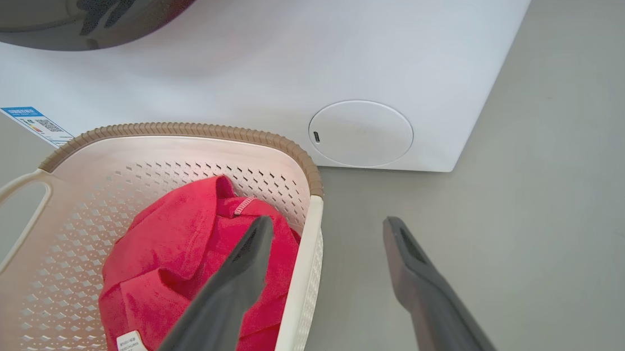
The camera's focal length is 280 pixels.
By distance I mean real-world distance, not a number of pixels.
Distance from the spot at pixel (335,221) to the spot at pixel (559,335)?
0.285 metres
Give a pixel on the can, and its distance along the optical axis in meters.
can not visible
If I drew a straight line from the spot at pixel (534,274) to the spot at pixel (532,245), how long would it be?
0.036 metres
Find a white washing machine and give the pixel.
(424,49)
